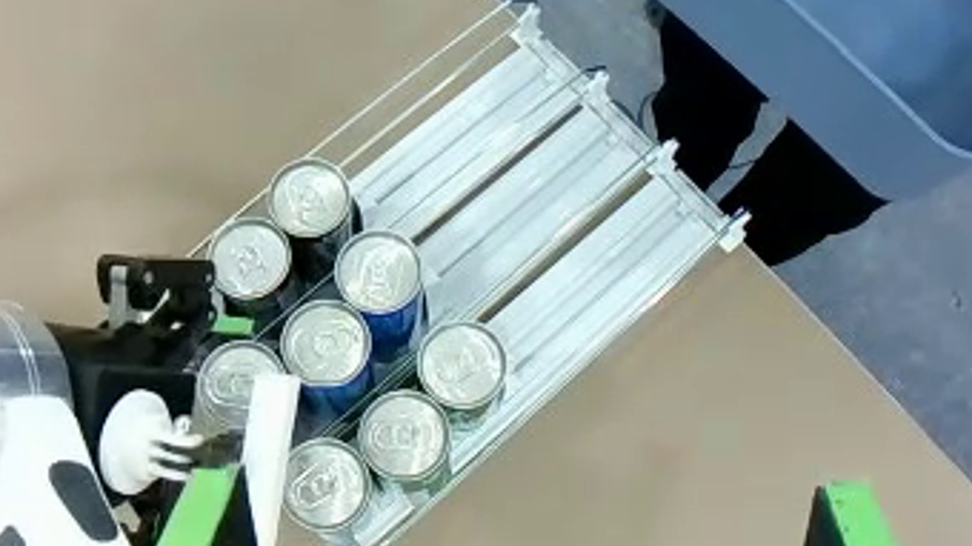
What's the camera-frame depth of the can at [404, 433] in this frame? approx. 564 mm
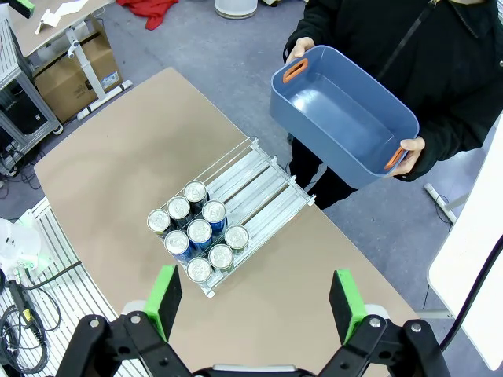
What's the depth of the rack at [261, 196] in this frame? approx. 759 mm
